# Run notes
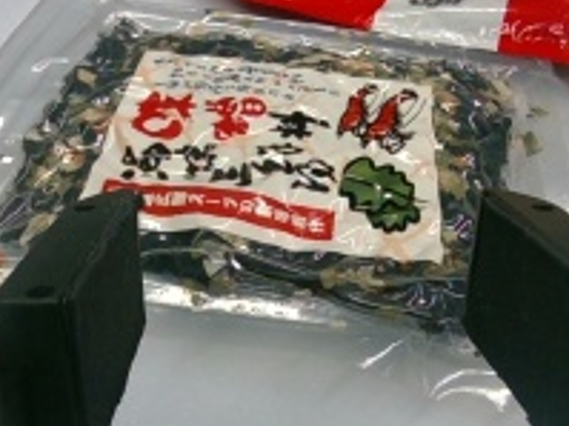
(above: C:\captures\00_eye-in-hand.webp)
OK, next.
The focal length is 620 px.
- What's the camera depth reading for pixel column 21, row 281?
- about 7.8 centimeters
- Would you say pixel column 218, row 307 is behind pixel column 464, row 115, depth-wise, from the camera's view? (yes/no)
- no
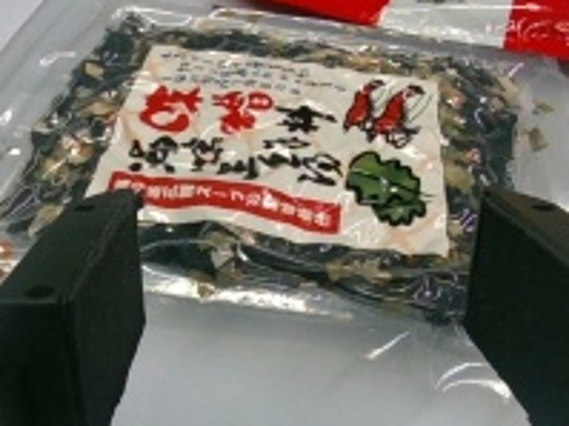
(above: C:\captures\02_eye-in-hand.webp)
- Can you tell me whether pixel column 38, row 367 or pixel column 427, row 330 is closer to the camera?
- pixel column 38, row 367
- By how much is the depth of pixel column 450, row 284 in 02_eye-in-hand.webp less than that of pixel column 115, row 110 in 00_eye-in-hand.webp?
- 5.1 centimeters
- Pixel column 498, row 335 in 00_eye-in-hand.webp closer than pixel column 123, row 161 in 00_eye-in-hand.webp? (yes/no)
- yes
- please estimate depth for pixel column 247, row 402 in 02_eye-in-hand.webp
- about 17.1 centimeters
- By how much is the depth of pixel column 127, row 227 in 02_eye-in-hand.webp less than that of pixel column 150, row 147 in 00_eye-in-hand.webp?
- 11.8 centimeters
